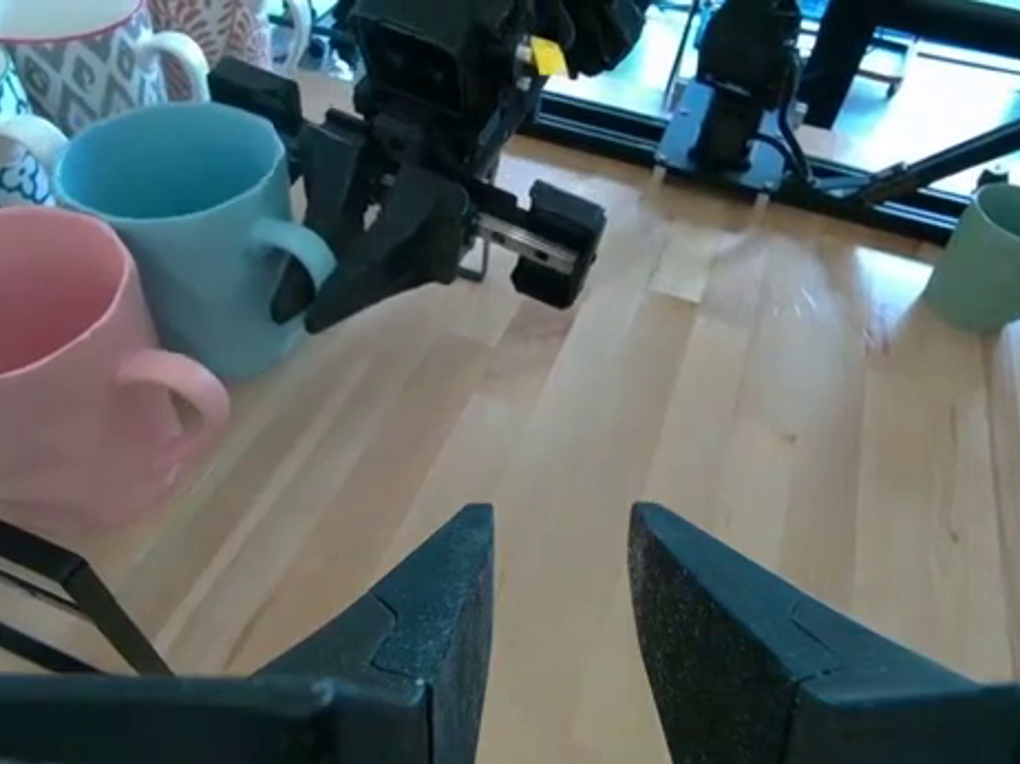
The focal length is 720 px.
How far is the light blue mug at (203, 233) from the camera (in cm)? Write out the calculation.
True size ~ 11.3 cm
Edge pixels: (136, 111), (275, 362)
Size in pixels = sqrt((275 - 136)**2 + (362 - 111)**2) = 287 px
Depth = focal length * true size / size in pixels = 720 * 11.3 / 287 = 28.3 cm
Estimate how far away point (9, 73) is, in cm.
30.1
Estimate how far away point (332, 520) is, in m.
0.46
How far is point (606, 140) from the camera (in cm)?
76.3
